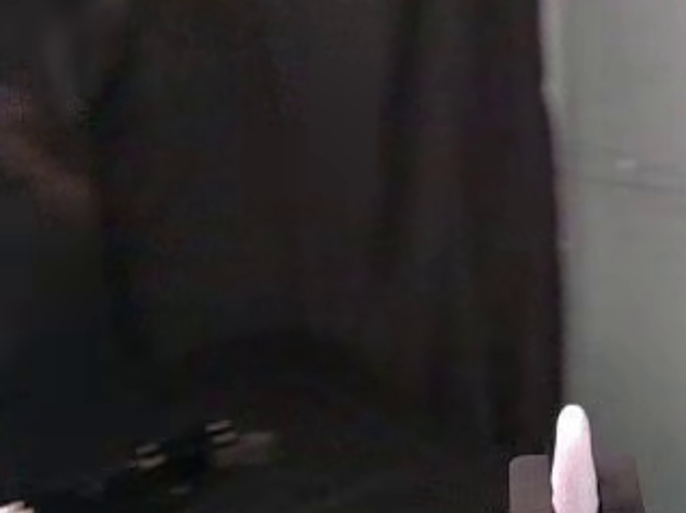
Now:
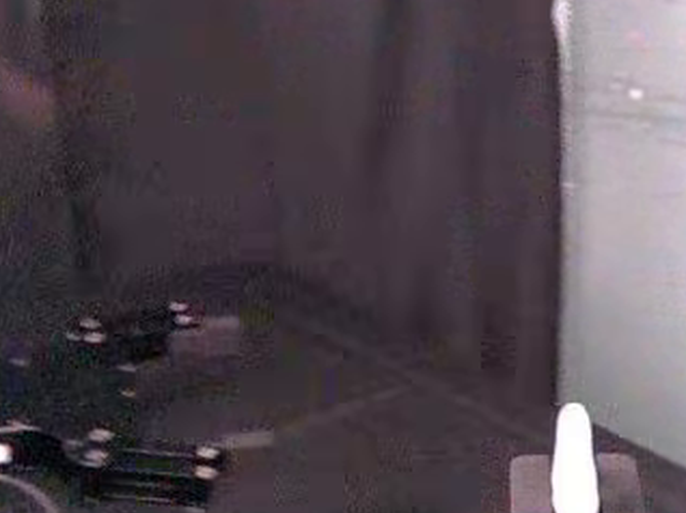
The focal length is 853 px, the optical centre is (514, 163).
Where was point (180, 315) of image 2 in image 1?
[219, 434]
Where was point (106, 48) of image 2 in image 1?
[139, 150]
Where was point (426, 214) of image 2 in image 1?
[435, 279]
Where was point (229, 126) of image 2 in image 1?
[252, 210]
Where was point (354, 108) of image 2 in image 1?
[366, 187]
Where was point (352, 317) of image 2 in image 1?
[371, 388]
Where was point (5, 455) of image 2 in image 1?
out of view
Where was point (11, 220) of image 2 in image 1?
[60, 310]
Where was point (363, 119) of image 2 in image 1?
[374, 196]
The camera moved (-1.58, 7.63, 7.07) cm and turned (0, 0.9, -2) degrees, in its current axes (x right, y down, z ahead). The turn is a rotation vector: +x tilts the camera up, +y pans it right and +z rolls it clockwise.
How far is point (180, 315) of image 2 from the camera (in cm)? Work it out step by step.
Same point in image 1: (219, 434)
Lens distortion: small
Without the rotation = (219, 434) rotated by (0, -0.9, 2) degrees = (195, 425)
Shift in y = 425 - 315 = 110 px
Pixels from centre = 425 - 163 = 262 px
Depth = (focal length * move down - pixels from centre * move ahead) / shift = (853 * 7.63 - 262 * 7.07) / 110 = (6508.39 - 1852.34) / 110 = 4656.05 / 110 = 42.3 cm
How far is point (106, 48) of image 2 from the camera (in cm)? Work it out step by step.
Same point in image 1: (139, 150)
Lens distortion: small
Without the rotation = (139, 150) rotated by (0, -0.9, 2) degrees = (124, 137)
Shift in y = 137 - 48 = 89 px
Pixels from centre = 137 - 163 = -26 px
Depth = (focal length * move down - pixels from centre * move ahead) / shift = (853 * 7.63 - (-26) * 7.07) / 89 = (6508.39 - (-183.82)) / 89 = 6692.21 / 89 = 75.2 cm
